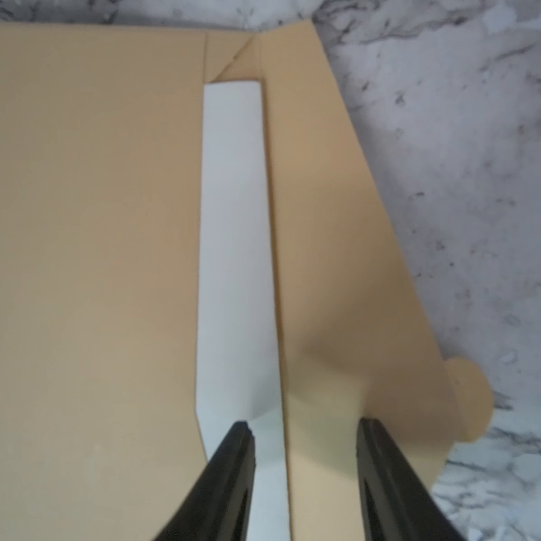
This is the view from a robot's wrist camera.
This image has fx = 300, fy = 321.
Sideways distance, fingertips to the envelope seen at <33, 132>?
[A] left 89mm
[B] right 89mm
Answer: [A] left 89mm
Along the tool's pointing axis, how far past the tip is the envelope seen at <33, 132>?
[A] 11mm
[B] 45mm
[C] 22mm
Answer: [B] 45mm
In its own camera frame, must the tool tip rise or drop to point straight at the envelope seen at <33, 132>?
[A] down
[B] up
Answer: [B] up
